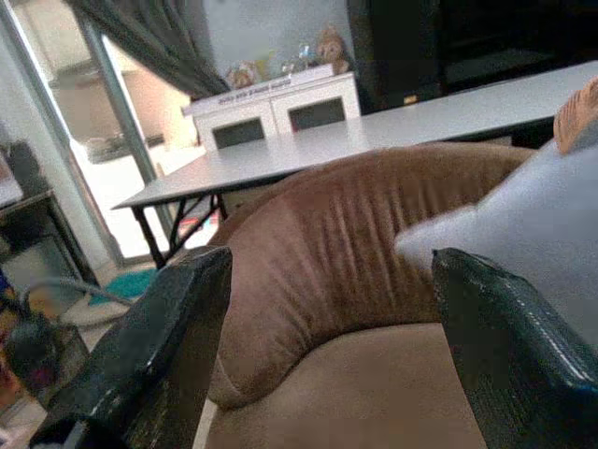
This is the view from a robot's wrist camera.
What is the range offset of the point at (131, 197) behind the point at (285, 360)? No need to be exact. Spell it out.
thirty-seven centimetres

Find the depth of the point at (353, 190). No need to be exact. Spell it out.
eighty-one centimetres

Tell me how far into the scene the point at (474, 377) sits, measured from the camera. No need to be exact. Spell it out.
eight centimetres

